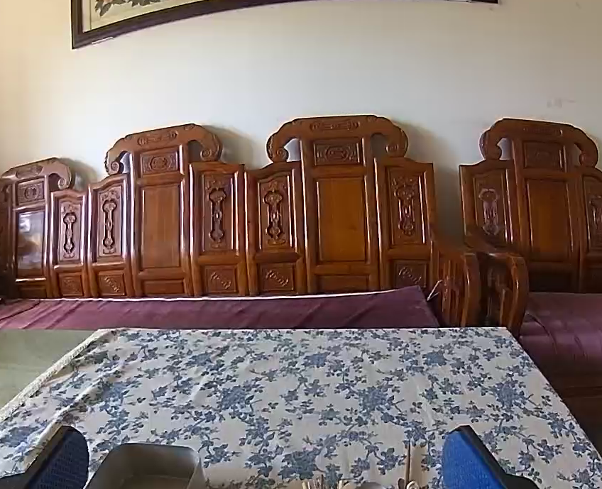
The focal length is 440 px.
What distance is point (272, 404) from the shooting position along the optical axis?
662mm

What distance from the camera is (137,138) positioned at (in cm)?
171.0

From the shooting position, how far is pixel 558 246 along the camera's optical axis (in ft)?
4.835

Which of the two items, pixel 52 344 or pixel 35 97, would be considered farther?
pixel 35 97

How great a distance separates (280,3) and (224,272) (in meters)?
1.116

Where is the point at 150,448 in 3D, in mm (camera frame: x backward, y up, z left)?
(-478, -252, 187)

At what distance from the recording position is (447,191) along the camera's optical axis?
1.620 metres

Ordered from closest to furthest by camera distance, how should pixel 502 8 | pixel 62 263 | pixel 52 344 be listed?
pixel 52 344, pixel 502 8, pixel 62 263

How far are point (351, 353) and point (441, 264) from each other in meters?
0.662

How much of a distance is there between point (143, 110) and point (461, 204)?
134.5 cm

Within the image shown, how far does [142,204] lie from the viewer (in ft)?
5.635

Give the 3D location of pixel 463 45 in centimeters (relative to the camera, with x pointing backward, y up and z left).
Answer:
(-151.8, 79.9, -64.4)

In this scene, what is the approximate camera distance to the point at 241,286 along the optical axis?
1642 mm

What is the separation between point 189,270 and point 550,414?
139.0 cm

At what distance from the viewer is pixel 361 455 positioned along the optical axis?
1.723ft

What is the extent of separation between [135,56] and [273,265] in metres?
1.093

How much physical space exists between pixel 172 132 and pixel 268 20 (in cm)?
60.0

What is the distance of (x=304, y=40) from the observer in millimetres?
1600

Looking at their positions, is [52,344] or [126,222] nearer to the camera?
[52,344]

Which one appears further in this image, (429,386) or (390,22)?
(390,22)

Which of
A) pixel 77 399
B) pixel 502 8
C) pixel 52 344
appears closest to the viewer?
pixel 77 399

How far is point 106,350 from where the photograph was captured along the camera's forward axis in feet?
2.839

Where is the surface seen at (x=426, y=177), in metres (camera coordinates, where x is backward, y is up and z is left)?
(-1.568, 0.255, -0.463)
